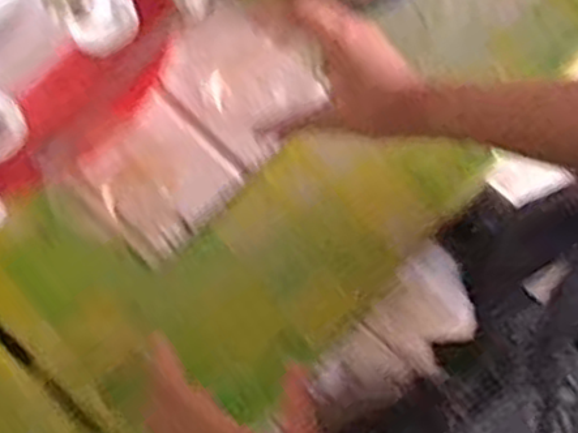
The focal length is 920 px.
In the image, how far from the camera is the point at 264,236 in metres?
0.78

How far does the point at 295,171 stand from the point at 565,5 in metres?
0.27

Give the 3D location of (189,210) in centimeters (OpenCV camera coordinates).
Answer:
(-8.2, -0.6, 78.3)

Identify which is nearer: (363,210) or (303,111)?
(303,111)

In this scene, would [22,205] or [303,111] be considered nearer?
[303,111]

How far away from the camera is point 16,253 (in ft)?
2.56

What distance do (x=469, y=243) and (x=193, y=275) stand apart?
22.9 cm

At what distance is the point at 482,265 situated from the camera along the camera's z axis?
2.409ft

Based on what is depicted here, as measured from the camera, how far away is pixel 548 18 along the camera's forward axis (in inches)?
29.34

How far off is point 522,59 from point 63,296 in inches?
16.88

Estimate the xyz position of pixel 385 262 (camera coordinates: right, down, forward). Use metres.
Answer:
(0.079, 0.036, 0.749)

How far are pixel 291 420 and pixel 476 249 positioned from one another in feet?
0.67

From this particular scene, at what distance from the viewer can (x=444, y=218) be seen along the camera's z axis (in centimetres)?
73.8

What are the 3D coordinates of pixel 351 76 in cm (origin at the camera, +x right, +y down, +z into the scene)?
(4.4, -9.7, 62.9)

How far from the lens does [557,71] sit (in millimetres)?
749

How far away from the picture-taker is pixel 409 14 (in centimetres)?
78.4

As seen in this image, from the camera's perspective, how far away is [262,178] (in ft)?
2.54

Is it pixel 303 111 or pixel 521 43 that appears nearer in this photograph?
pixel 303 111

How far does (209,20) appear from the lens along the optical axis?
0.77 metres

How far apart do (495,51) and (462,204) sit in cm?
13.9

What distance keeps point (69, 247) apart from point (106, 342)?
8.3cm
